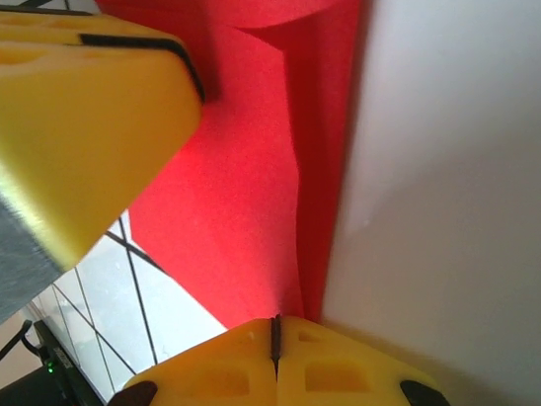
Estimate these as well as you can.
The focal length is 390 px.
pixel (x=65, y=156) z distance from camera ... 6.1 cm
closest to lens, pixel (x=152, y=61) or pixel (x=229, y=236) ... Pixel (x=152, y=61)
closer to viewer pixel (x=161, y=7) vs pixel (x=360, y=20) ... Pixel (x=360, y=20)
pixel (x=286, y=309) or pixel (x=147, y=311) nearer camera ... Pixel (x=286, y=309)
